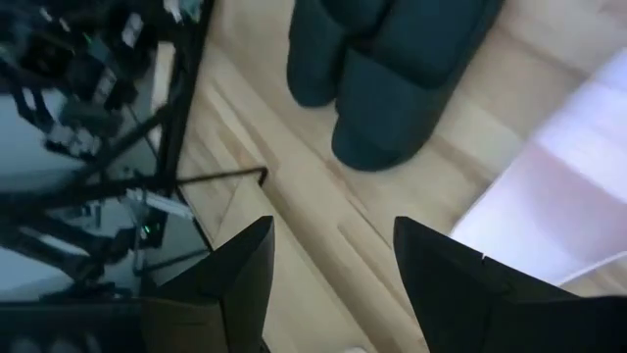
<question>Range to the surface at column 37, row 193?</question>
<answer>23.5 inches</answer>
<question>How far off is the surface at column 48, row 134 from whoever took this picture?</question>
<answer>13.5 inches</answer>
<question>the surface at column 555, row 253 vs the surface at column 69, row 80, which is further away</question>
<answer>The surface at column 69, row 80</answer>
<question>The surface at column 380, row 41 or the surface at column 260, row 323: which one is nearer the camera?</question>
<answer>The surface at column 260, row 323</answer>
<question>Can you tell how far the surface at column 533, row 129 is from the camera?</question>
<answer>9.7 inches</answer>
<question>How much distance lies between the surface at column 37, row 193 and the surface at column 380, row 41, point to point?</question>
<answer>26.6 inches</answer>
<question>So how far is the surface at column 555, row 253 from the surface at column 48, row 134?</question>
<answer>19.3 inches</answer>
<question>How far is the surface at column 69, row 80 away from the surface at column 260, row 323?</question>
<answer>15.2 inches</answer>
